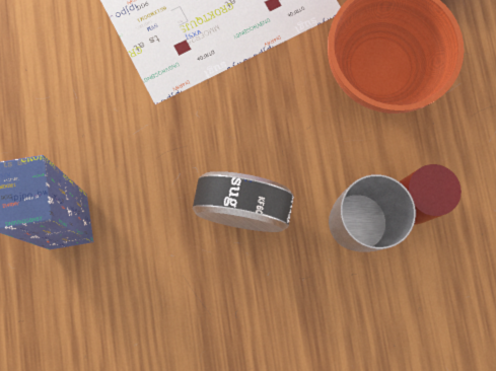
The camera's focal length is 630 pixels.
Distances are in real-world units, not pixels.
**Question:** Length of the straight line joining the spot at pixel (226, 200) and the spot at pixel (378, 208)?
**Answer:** Around 6.5 inches

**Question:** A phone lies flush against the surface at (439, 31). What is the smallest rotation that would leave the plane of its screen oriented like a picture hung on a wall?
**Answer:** Around 19°

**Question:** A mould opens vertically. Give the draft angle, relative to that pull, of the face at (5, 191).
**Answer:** Around 90°

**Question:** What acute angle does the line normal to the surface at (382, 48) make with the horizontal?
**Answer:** Around 90°

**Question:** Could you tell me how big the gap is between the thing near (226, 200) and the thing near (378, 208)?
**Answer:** Around 1.4 inches

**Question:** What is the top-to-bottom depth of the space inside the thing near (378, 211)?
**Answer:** Around 2.8 inches

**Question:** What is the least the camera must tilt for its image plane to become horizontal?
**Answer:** Around 11°

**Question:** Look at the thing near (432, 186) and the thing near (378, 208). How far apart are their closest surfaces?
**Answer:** Around 0.2 inches

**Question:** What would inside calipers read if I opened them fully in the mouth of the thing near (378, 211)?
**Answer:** Around 2.3 inches

